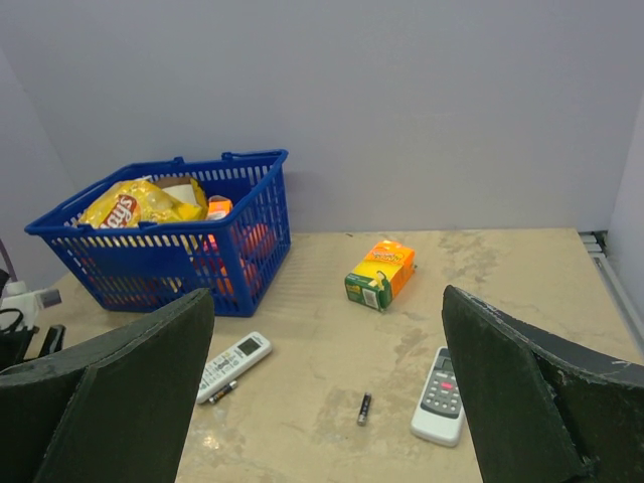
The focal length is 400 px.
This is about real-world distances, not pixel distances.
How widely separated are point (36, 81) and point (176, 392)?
101.6 centimetres

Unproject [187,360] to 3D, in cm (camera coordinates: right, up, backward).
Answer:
(-4.4, -3.5, -12.2)

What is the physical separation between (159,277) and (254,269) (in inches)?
6.20

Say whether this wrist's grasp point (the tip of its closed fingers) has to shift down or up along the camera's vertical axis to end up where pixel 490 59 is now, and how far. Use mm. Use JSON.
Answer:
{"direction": "up", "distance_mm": 318}

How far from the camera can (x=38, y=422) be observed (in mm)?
60

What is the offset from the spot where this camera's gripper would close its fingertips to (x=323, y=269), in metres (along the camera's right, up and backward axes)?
(-0.011, -0.024, -0.619)

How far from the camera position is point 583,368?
0.237 ft

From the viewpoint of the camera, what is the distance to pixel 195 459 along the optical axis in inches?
18.77

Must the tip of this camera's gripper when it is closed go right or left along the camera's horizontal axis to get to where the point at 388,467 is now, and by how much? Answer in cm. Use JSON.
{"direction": "right", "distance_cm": 6.6}

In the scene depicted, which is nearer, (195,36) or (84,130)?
(195,36)

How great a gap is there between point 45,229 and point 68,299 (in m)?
0.258

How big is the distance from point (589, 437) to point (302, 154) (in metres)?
0.765

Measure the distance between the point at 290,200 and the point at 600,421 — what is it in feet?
2.683

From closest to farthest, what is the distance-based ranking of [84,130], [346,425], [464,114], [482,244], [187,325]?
[187,325] < [346,425] < [464,114] < [482,244] < [84,130]

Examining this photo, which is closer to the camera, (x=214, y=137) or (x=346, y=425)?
(x=346, y=425)

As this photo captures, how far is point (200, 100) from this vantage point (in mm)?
777

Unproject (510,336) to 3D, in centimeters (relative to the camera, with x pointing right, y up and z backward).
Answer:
(4.3, -2.1, -9.4)

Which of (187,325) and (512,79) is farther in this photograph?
(512,79)

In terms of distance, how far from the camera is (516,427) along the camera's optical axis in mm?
90

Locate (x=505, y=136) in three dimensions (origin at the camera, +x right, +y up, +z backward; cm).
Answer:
(30.6, 19.4, -68.6)

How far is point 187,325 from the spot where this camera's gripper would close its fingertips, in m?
0.051

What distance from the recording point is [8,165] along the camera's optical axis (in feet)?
2.750

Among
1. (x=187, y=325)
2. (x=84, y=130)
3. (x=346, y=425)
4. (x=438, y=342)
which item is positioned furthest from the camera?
(x=84, y=130)

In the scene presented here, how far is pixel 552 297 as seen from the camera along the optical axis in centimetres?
60.2

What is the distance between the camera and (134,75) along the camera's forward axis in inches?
30.73

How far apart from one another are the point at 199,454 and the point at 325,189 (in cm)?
53.0

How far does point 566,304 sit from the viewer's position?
1.920ft
